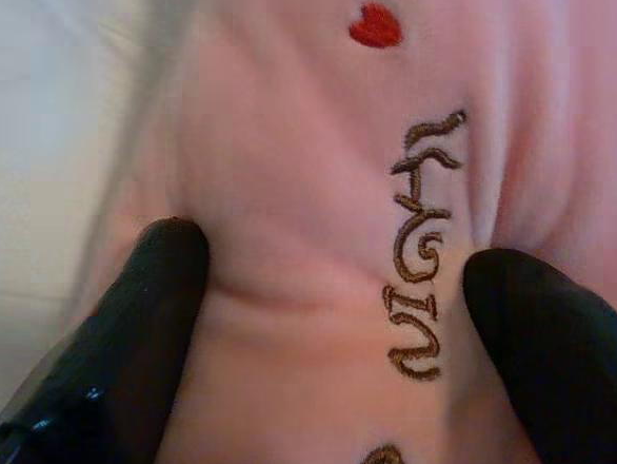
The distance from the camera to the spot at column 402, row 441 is 8.1 cm.
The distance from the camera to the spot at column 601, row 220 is 9.2 cm.
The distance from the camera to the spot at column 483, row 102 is 8.6 cm.
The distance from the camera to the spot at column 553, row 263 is 9.5 cm.
